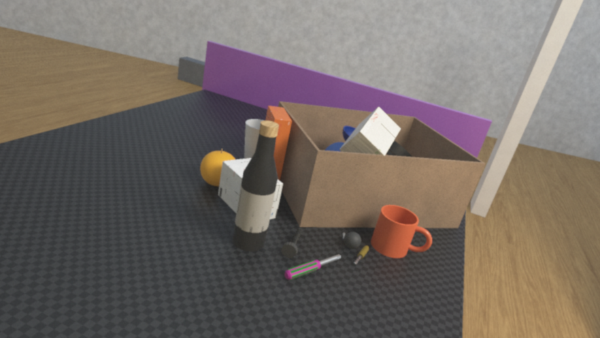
Question: Please compare the spot at (124, 289) and the bottle seen at (257, 192) and say which is nearer to the camera. Tell me briefly.
Answer: That's the spot at (124, 289).

Question: Please compare the spot at (258, 127) and the screwdriver seen at (308, 267) and say which is nearer to the camera. Tell me briefly.
Answer: That's the screwdriver seen at (308, 267).

Question: distance the screwdriver seen at (308, 267) and the mug seen at (396, 234)
Tell me briefly.
Answer: I'd say 19.4 cm.

Question: Distance from camera to the box seen at (373, 135): does it exceed 50 cm?
Answer: yes

Question: Estimate depth: the mug seen at (396, 234). Tell me briefly.
Answer: That's 78.8 cm.

Question: How far is the bottle seen at (257, 192) located from the spot at (124, 289)? Tell me briefly.
Answer: approx 24.5 cm

Question: Based on this photo, what's the distance between the spot at (401, 211) and the box seen at (373, 135)? Tell me briefly.
Answer: 16.6 cm or so.

Question: From where this photo was taken, how far away is the spot at (172, 188)? Tell me briefly.
Answer: Looks like 87.7 cm.

